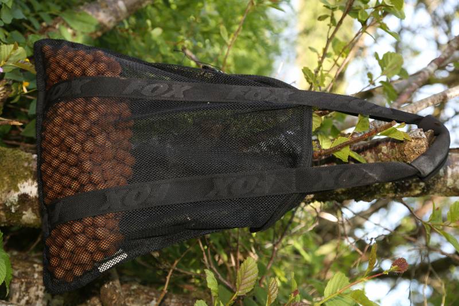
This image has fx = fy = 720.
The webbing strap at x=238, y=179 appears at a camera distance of 41.1 in.
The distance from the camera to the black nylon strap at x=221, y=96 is 41.7 in.
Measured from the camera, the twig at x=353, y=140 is 43.0 in away.
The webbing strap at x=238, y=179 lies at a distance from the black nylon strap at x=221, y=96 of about 4.9 in.
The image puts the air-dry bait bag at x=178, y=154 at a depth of 41.3 in.
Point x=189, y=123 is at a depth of 41.7 in.
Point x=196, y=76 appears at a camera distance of 43.2 in.
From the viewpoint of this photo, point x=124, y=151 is 41.1 in away.
